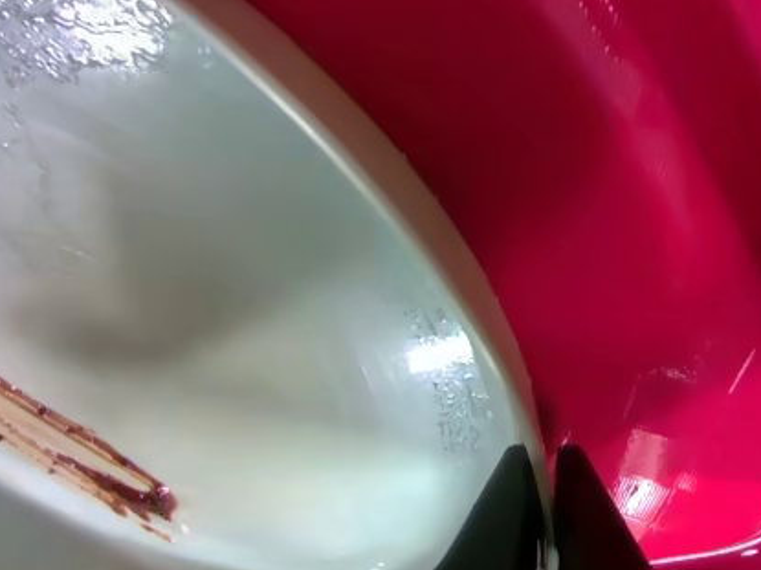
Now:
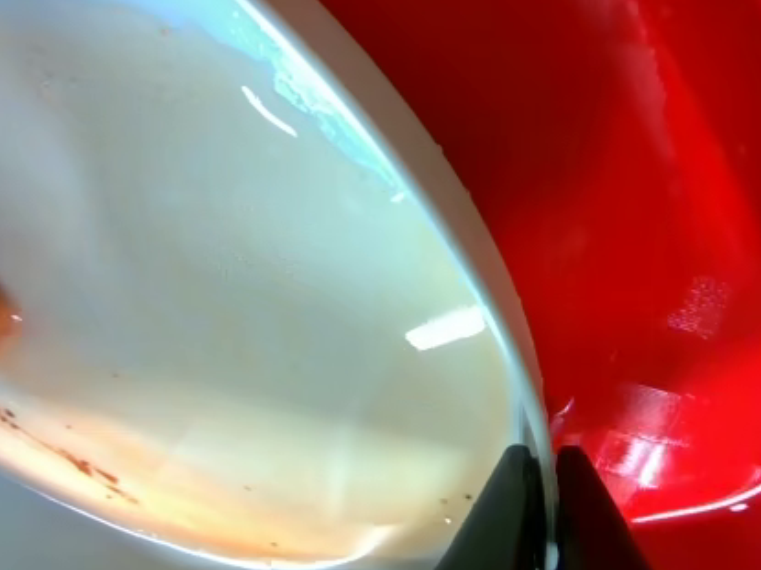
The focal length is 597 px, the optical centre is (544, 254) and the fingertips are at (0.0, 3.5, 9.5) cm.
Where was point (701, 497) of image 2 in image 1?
[712, 542]
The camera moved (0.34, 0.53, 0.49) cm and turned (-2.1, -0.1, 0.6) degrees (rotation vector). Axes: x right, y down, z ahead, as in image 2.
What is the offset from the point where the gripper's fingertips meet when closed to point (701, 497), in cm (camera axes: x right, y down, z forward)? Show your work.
In image 1: (712, 542)
Lens distortion: small
Without the rotation = (712, 542) rotated by (2.1, 0.1, -0.6) degrees = (713, 514)
Parallax in y = 514 - 497 = 17 px
Pixels from centre = 514 - 254 = 260 px
Depth = (focal length * move down - pixels from centre * move ahead) / parallax = (597 * 0.53 - 260 * 0.49) / 17 = (316.41 - 127.4) / 17 = 189.01 / 17 = 11.1 cm
Right of the camera = (x - centre x) * depth / focal length = (701 - 544) * 11.1 / 597 = 2.9 cm
Down from the camera = (y - centre y) * depth / focal length = (497 - 254) * 11.1 / 597 = 4.5 cm
Offset = (right, down, depth) - fingertips = (2.9, 4.5, 11.1) - (0.0, 3.5, 9.5) = (2.9, 1.0, 1.6) cm
If I closed now, would that point be between the fingertips? maybe
